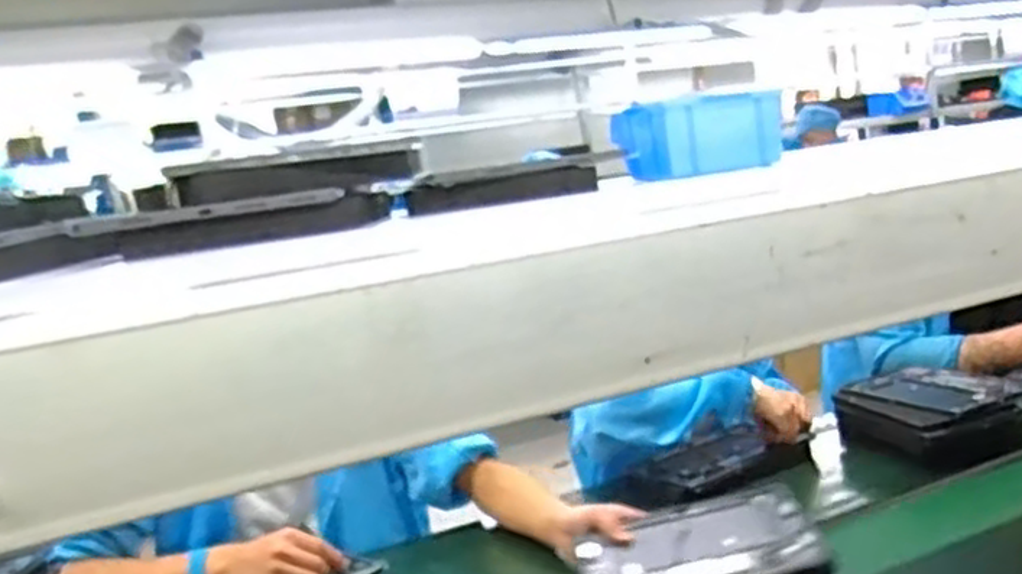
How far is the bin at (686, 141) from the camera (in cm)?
82.8
